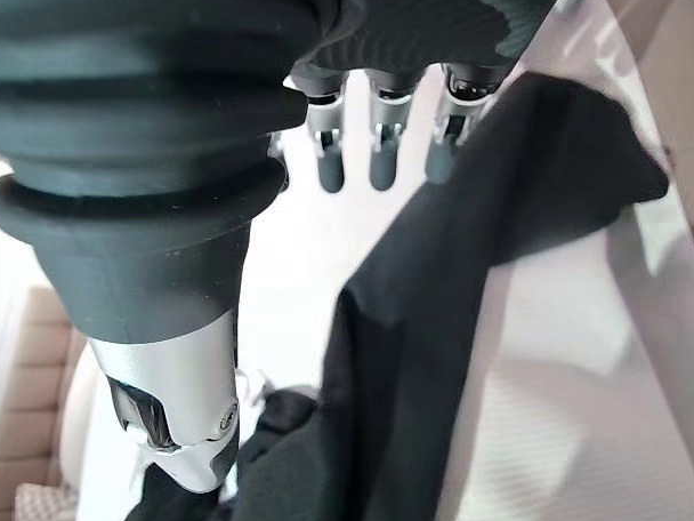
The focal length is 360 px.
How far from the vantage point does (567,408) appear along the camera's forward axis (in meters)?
0.208

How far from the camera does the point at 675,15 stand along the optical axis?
0.327 meters

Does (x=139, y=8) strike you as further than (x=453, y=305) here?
No

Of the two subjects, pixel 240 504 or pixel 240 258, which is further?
pixel 240 504

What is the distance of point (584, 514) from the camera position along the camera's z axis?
18.3 centimetres

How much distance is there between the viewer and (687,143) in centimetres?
28.3

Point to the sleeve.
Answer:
(438, 328)

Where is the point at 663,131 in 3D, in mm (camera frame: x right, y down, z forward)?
(246, -99, 291)

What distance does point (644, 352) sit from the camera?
24.2 cm

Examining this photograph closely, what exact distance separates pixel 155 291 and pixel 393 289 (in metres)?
0.164

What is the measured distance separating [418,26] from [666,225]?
0.931 feet

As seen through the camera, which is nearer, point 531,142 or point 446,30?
point 446,30

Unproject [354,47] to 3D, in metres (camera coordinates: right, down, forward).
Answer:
(0.002, -0.048, 0.083)

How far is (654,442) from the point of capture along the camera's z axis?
21.9 cm

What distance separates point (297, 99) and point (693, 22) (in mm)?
433

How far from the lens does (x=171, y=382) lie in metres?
0.073

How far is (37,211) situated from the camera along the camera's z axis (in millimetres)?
48

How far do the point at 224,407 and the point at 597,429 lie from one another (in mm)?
224
